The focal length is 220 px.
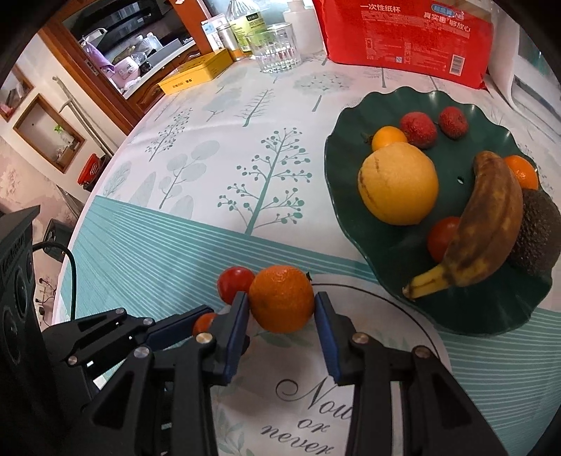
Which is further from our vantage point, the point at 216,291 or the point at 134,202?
the point at 134,202

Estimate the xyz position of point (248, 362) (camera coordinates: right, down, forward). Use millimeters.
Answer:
(-23, 85, 132)

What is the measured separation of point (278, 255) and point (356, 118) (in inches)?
5.53

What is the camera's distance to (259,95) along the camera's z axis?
0.26 meters

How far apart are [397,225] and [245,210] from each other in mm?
121

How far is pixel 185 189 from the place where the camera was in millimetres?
216

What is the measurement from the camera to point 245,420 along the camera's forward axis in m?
0.11

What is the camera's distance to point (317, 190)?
0.555ft

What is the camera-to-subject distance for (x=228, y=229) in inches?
7.04

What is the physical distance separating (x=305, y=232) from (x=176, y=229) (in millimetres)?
129

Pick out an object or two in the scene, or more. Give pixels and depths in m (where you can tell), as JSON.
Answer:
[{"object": "orange", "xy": [281, 298], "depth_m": 0.109}, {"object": "fruit-filled green plate", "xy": [466, 315]}]

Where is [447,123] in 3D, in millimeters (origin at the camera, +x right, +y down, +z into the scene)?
(158, -113, 135)

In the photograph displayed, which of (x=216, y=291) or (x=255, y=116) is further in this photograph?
(x=255, y=116)

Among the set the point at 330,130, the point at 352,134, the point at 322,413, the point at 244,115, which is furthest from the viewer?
the point at 244,115

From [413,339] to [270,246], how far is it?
12.2 centimetres

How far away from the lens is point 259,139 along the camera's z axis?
0.21 meters

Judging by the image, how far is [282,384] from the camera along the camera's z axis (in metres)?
0.12

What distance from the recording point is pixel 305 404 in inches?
4.37
